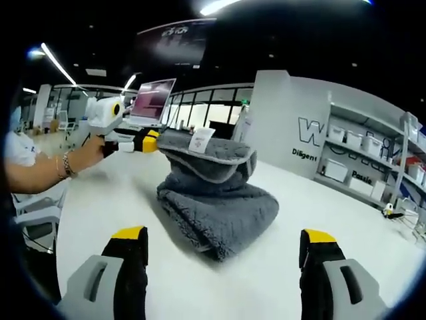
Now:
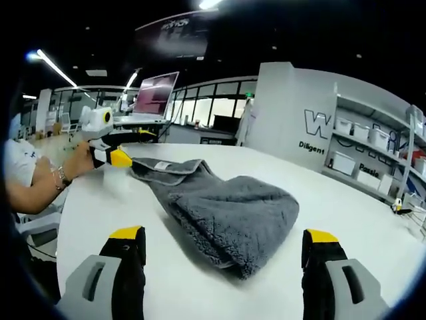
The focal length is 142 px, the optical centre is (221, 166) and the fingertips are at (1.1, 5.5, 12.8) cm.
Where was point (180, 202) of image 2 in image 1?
[169, 196]
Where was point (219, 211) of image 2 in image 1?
[201, 202]
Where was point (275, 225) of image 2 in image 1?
[251, 217]
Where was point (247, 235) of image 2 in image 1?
[222, 222]
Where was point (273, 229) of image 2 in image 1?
[249, 220]
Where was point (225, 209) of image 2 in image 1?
[206, 202]
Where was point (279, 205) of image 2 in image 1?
[257, 201]
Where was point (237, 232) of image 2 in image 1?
[214, 219]
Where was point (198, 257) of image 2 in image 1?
[181, 241]
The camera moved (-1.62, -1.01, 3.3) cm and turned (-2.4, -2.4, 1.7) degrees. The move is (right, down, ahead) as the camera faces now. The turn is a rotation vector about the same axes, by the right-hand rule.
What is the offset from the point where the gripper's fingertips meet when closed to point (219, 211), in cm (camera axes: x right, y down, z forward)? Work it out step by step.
Match in image 1: (201, 202)
Lens distortion: small
With the camera's turn undone = (201, 202) rotated by (2.4, 2.4, -1.7) degrees = (208, 196)
Disparity in y = 196 - 211 = -15 px
Pixels from centre = 196 - 166 = 30 px
Depth = (focal length · move down - pixels from centre · move ahead) / disparity = (142 · (-1.01) - 30 · 3.3) / (-15) = (-143.42 - 99) / (-15) = -242.42 / (-15) = 16.2 cm
Right of the camera ≈ -0.2 cm
Down from the camera ≈ 5.3 cm
From the fingertips = (right, down, depth) - fingertips = (-0.2, 5.3, 16.2) - (1.1, 5.5, 12.8) = (-1.3, -0.2, 3.4) cm
If I closed now, would that point be between the fingertips? no
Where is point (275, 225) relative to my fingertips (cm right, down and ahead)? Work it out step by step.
Match in image 1: (251, 217)
Lens distortion: too large to triangulate
Estimated depth ≈ 16.6 cm
Right of the camera ≈ 7.1 cm
Down from the camera ≈ 7.8 cm
From the fingertips = (right, down, depth) - fingertips = (7.1, 7.8, 16.6) - (1.1, 5.5, 12.8) = (6.0, 2.3, 3.8) cm
If I closed now, would that point be between the fingertips? no
